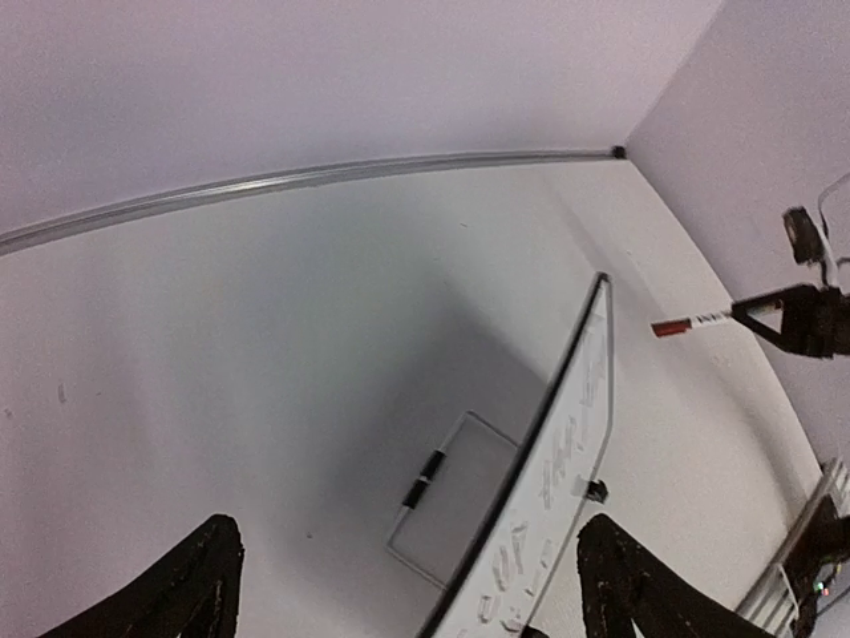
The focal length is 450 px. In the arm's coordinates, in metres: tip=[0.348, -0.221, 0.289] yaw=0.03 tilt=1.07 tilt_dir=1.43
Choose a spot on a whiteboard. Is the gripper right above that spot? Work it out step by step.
Whiteboard: pixel (500, 581)
Where the gripper would land: (314, 566)
Error right in the picture ≈ 0.088 m
Error up in the picture ≈ -0.012 m
Picture right, in the arm's axes = (cos(yaw), sin(yaw)) = (cos(0.03), sin(0.03)) = (1.000, 0.030)
Picture up, in the arm's axes = (-sin(yaw), cos(yaw)) = (-0.030, 1.000)
Move = error right × picture right + error up × picture up = 0.088 × (1.000, 0.030) + (-0.012) × (-0.030, 1.000) = (0.088, -0.009) m
New position = tip + move = (0.348, -0.221) + (0.088, -0.009) = (0.436, -0.230) m
Distance to move = √(0.088² + (-0.009)²) = 0.088 m
Lined up (within 0.02 m)? 0.088 ≥ 0.02, so no
